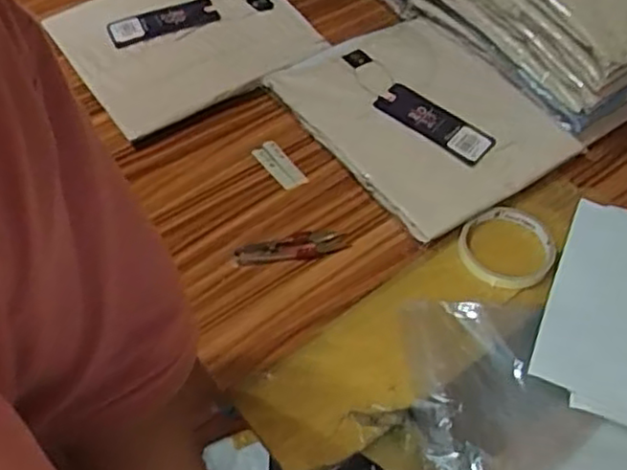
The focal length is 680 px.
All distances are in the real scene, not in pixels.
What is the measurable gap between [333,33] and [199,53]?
0.16m

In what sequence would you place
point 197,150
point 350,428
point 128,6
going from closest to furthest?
point 350,428
point 197,150
point 128,6

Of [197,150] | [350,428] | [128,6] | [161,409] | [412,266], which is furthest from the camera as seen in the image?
[128,6]

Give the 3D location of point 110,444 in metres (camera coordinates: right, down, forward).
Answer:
(-0.108, 0.111, 0.353)

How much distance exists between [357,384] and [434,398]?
0.06 metres

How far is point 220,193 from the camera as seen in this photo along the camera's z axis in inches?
25.73

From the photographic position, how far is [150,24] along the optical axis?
0.75 meters

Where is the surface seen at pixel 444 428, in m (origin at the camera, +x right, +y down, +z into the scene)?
(0.097, 0.144, 0.504)

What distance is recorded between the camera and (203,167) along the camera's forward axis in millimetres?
671

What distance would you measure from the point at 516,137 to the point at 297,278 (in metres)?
0.27

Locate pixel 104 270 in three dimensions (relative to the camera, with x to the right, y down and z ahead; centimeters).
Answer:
(-8.8, 1.5, 28.3)

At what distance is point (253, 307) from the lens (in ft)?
1.88

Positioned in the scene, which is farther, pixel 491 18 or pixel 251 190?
pixel 491 18

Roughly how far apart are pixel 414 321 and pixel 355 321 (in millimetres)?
49

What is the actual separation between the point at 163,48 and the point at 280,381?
1.323ft

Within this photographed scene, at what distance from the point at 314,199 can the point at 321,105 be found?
0.11 m

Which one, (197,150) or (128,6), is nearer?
(197,150)

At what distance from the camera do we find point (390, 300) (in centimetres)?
58.5

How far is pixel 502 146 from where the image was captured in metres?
0.67

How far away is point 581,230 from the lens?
62.9cm

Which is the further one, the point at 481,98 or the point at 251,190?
the point at 481,98

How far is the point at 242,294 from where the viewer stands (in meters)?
0.58

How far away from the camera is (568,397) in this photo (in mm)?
522
